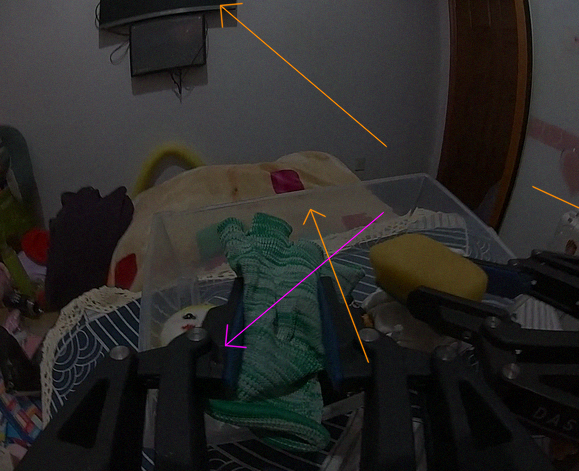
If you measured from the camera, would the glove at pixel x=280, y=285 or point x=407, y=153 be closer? the glove at pixel x=280, y=285
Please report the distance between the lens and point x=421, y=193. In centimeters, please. 24.5 cm
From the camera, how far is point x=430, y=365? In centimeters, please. 6.5 cm
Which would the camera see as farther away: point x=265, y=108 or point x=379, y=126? point x=379, y=126
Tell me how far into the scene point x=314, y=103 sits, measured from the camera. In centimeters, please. 145.3 cm
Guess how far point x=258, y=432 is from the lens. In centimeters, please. 7.5 cm
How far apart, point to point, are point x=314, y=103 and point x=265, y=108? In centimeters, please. 31.7 cm
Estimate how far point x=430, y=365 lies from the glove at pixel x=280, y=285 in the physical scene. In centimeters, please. 7.3 cm
